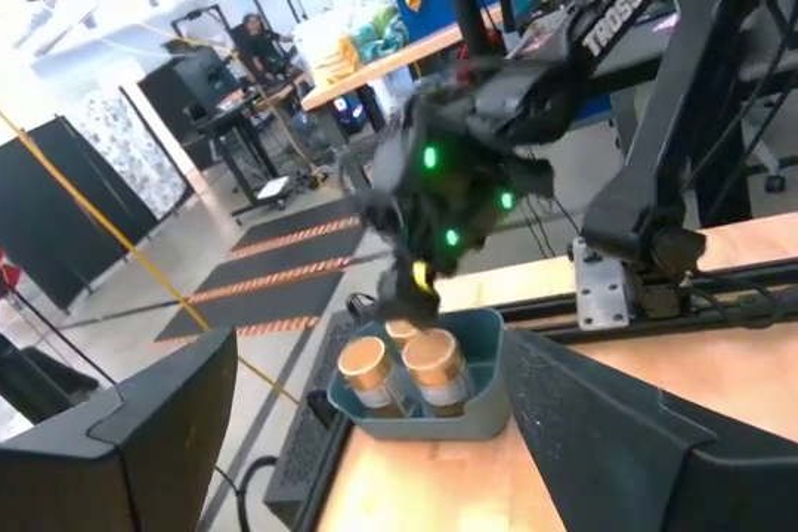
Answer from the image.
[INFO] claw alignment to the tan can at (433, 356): 9.4 centimeters to the right; 19.5 centimeters down.
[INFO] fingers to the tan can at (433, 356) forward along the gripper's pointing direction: 33.4 centimeters.
